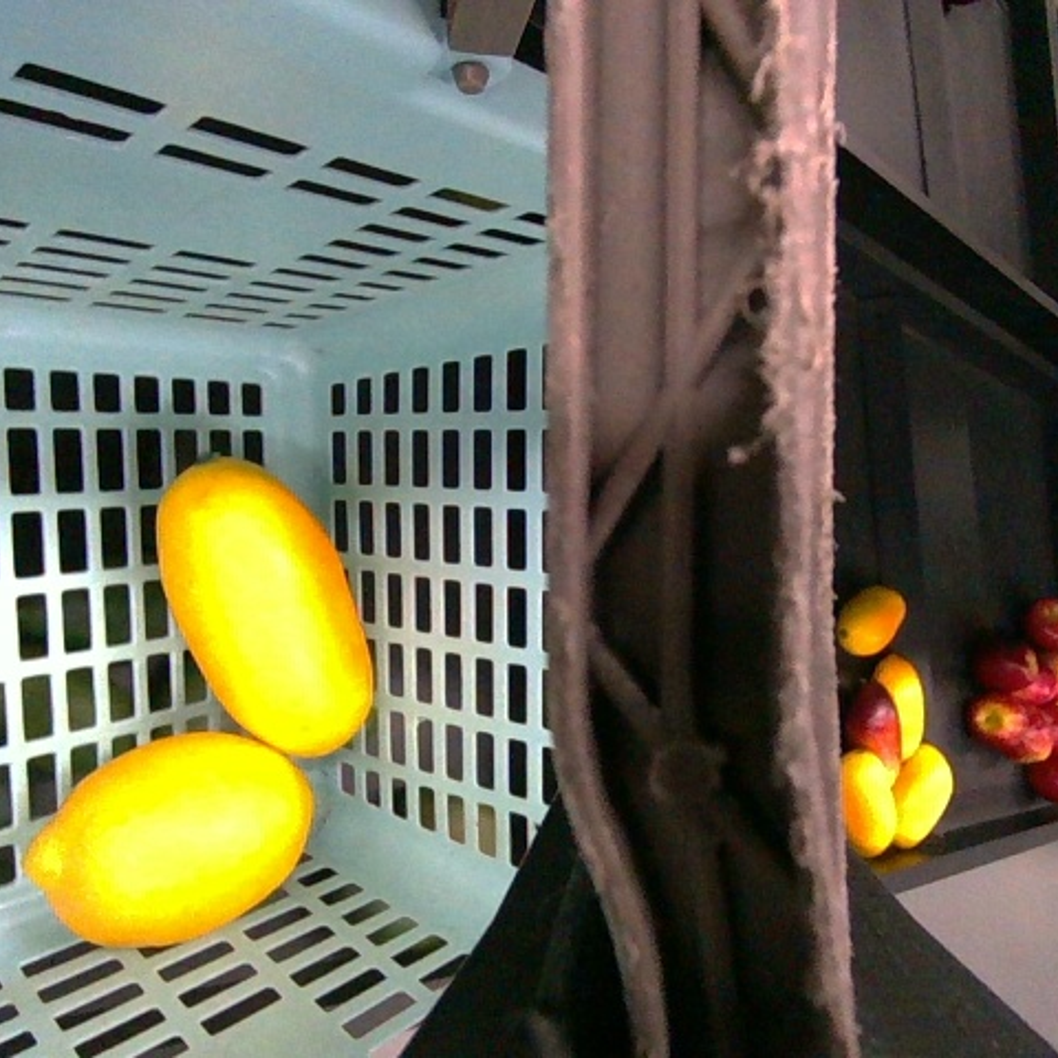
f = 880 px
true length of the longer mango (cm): 11.0
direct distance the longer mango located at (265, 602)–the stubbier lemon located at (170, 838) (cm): 7.9
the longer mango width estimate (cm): 5.7
